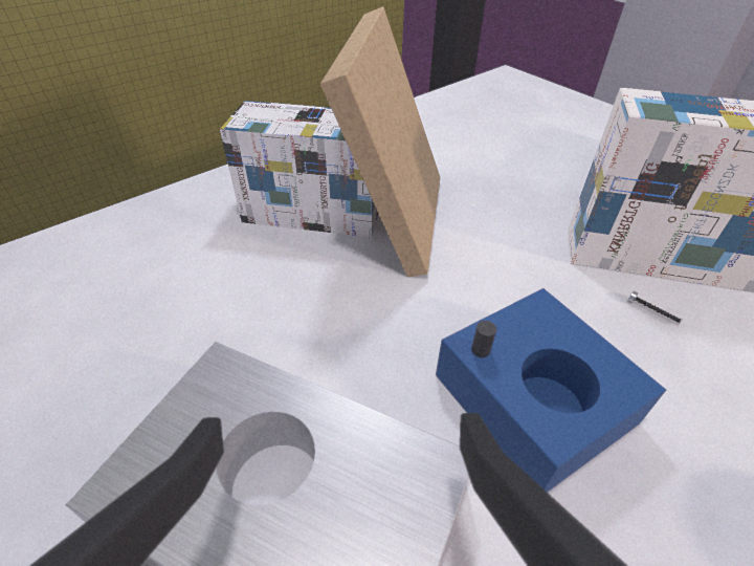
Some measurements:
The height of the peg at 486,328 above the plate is 2 centimetres.
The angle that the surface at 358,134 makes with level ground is 90 degrees.
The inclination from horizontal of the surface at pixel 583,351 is 0 degrees.
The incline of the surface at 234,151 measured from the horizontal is 90 degrees.
